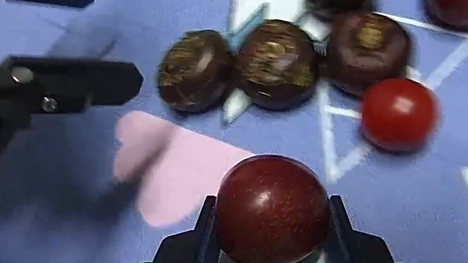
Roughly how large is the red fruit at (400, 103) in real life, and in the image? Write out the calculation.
Real size ≈ 2.8 cm
Endpoints: (400, 78), (400, 151)
Size in the image = 151 − 78 = 73 px
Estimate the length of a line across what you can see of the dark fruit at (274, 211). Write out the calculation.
Real size ≈ 3.4 cm
Endpoints: (215, 211), (328, 211)
Size in the image = 328 − 215 = 113 px
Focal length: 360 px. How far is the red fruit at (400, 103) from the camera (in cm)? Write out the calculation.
Depth = focal length × real size ÷ size in the image = 360 × 2.8 ÷ 73 = 13.8 cm
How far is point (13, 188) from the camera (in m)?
0.178
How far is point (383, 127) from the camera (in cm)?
12.9
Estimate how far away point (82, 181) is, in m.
0.168
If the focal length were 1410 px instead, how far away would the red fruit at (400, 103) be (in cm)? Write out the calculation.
Depth = focal length × real size ÷ size in the image = 1410 × 2.8 ÷ 73 = 54.1 cm
